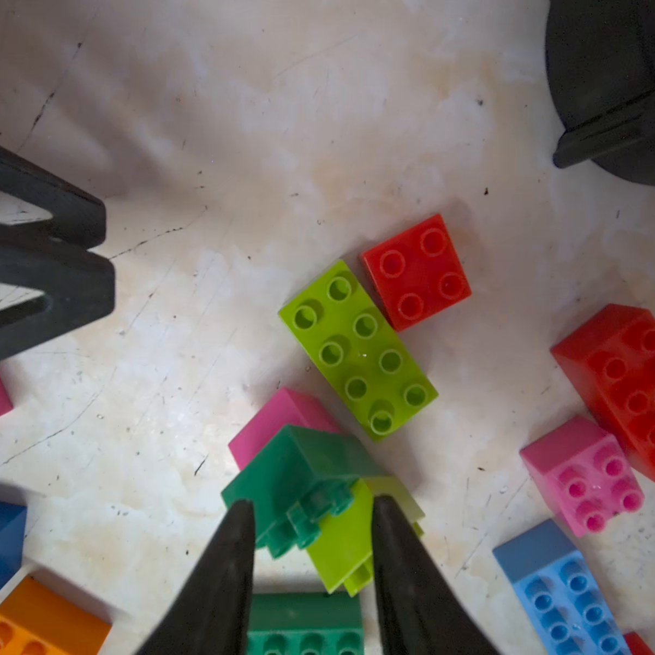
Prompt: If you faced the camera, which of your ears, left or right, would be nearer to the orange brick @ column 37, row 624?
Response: Right

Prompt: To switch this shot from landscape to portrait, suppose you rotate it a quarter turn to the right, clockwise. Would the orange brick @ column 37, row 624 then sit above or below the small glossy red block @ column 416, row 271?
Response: Above

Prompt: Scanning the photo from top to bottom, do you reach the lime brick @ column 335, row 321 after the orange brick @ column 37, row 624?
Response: No

